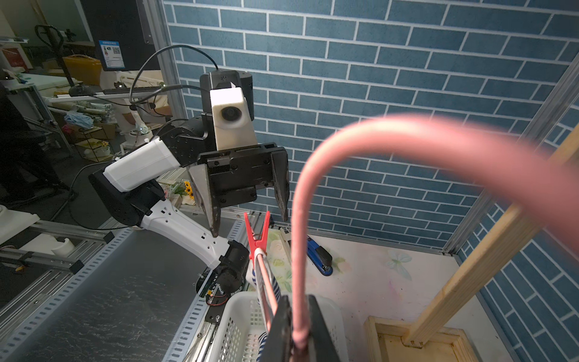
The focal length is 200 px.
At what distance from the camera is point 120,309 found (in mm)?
525

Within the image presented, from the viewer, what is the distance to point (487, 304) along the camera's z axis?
2.079ft

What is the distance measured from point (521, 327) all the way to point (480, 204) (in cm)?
32.3

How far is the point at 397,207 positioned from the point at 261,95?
58.6 cm

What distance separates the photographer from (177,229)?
1.466 feet

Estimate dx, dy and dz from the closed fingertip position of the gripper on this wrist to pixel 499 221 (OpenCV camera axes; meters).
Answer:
(0.306, -0.004, 0.204)

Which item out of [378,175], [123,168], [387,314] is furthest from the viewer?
[378,175]

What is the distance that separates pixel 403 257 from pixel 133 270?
0.889 metres

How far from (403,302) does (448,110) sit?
1.721 feet

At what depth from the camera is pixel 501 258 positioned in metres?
0.322

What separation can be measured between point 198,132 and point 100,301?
1.801 feet

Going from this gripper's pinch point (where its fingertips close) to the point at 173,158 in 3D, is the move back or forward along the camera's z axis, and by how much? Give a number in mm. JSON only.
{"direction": "forward", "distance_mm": 268}

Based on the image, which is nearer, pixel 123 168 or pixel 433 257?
pixel 123 168

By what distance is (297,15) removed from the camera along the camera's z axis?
0.483 m

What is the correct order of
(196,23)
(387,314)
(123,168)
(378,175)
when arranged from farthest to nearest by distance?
(378,175), (387,314), (196,23), (123,168)

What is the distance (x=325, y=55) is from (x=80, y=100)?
28.51 inches

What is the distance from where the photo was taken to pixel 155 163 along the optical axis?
37.6 cm

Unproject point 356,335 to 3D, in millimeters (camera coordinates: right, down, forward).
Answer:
(166, 356, 526)

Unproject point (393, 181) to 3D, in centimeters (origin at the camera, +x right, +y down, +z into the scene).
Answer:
(34.2, -2.1, 68.7)

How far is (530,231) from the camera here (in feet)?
0.951

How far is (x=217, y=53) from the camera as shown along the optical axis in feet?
1.787

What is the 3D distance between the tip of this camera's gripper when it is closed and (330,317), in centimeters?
45.3

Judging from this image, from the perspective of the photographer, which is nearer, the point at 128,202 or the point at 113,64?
the point at 128,202

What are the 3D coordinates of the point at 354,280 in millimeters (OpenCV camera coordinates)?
(199, 273, 647)

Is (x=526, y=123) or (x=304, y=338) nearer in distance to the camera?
(x=304, y=338)

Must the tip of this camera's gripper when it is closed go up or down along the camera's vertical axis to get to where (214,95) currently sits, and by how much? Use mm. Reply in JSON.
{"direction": "up", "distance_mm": 151}

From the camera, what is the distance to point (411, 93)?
54.3cm
